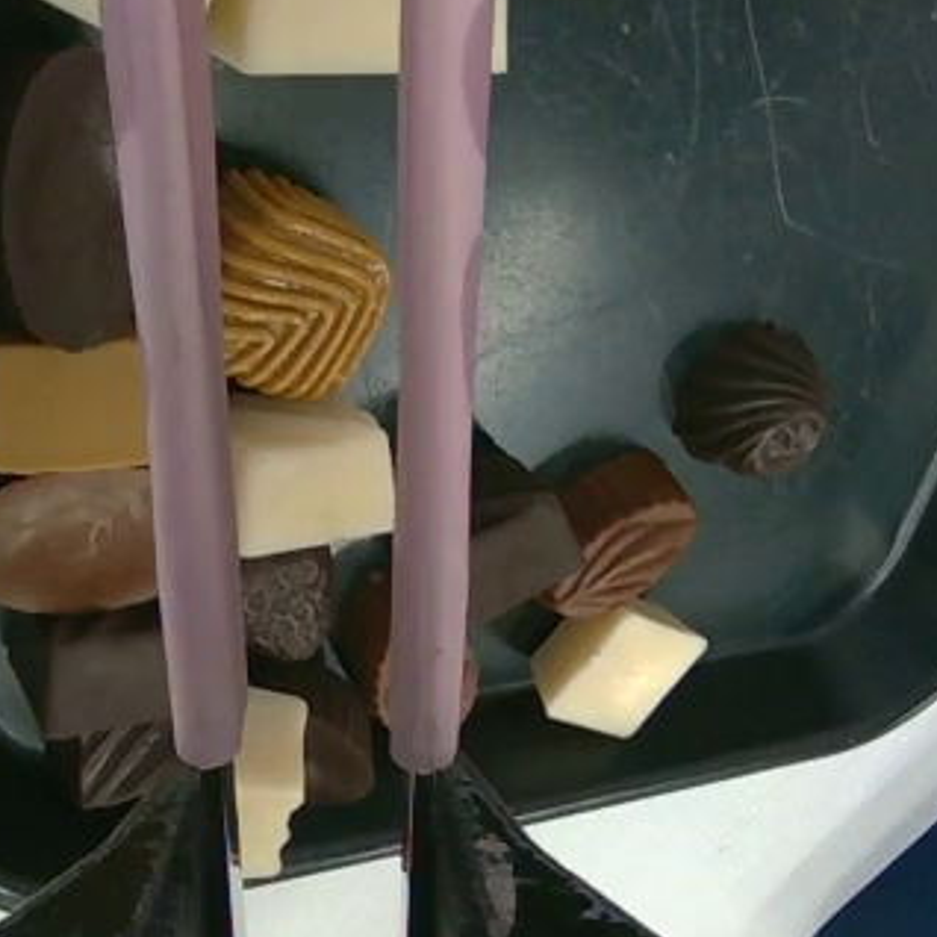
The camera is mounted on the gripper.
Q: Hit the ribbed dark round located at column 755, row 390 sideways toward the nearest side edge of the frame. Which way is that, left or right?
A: right
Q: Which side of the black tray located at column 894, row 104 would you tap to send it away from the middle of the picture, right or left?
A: left
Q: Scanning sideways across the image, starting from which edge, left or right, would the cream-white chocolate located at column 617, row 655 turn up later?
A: left
